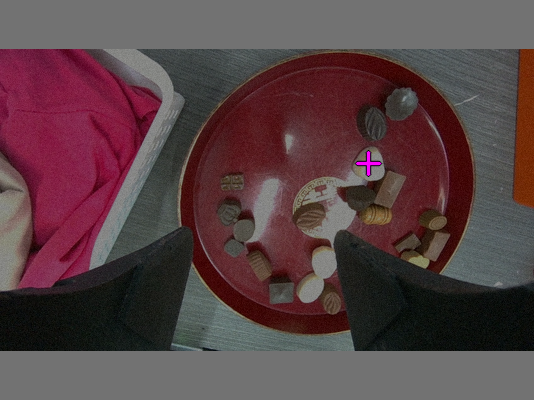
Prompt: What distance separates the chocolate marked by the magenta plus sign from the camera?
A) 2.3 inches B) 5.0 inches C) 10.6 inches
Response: C)

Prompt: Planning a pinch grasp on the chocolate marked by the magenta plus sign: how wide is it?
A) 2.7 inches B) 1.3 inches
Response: B)

